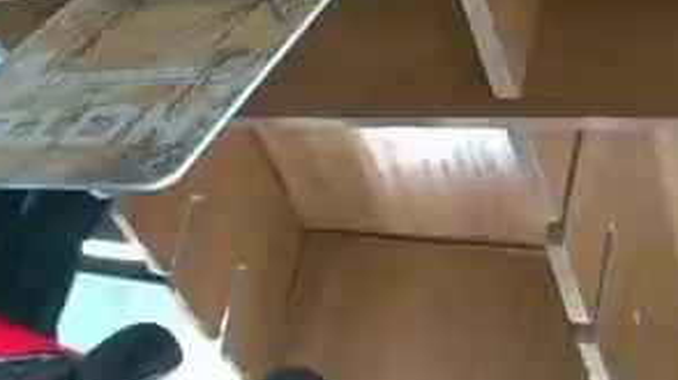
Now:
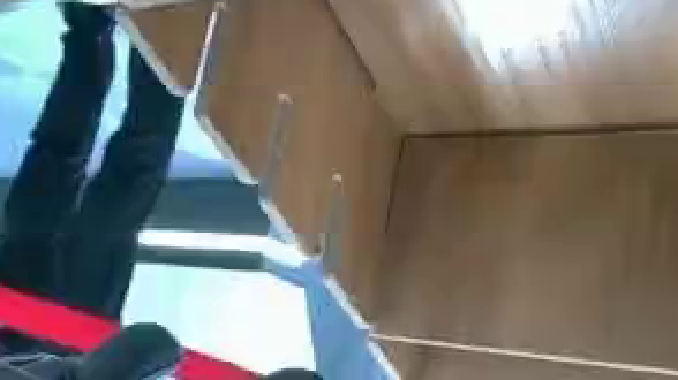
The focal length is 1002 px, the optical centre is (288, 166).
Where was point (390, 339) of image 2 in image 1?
out of view
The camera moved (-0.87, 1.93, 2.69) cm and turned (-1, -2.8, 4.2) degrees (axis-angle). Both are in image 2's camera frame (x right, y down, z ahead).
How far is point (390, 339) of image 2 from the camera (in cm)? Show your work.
In image 1: out of view, so can't triangulate
Estimated depth ≈ 23.2 cm
